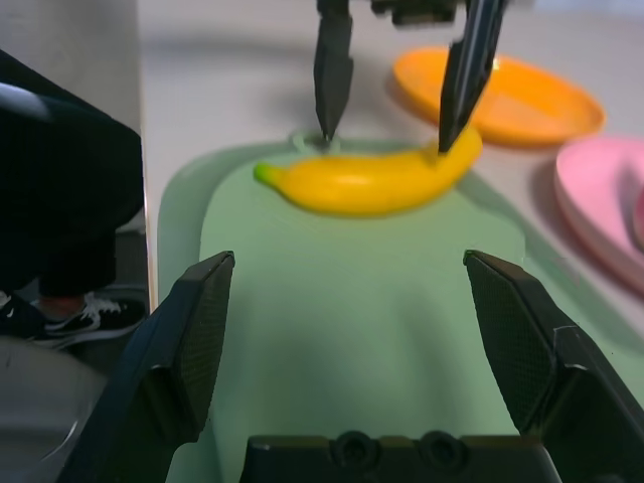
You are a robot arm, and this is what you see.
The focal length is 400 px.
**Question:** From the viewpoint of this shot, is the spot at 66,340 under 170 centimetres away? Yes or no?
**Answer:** Yes.

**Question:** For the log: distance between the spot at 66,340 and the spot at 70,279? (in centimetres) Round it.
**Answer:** 17 centimetres.

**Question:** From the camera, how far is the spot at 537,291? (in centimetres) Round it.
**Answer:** 10 centimetres.

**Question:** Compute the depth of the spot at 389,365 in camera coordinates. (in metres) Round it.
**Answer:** 0.17 metres.

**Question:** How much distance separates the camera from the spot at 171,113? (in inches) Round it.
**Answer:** 12 inches.

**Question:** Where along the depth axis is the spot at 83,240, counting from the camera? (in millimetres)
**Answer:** 446 millimetres.

